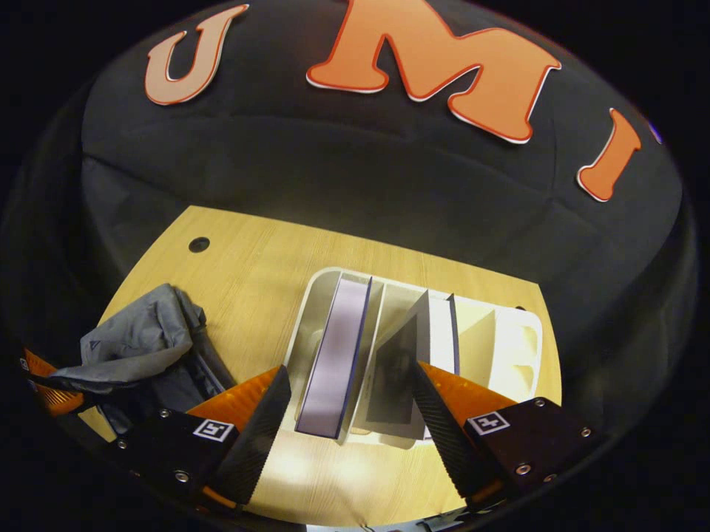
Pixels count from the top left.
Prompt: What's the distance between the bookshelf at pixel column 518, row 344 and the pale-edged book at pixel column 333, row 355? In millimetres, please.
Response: Approximately 270mm.

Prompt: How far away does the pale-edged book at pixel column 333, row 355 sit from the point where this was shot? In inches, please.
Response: Approximately 6.3in.

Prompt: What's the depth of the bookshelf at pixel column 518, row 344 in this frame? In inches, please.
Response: Approximately 10.1in.

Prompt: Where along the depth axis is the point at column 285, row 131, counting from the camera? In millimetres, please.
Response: Approximately 335mm.

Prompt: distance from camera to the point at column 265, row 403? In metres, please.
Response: Approximately 0.093m.

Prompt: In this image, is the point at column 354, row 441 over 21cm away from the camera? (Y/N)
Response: Y.

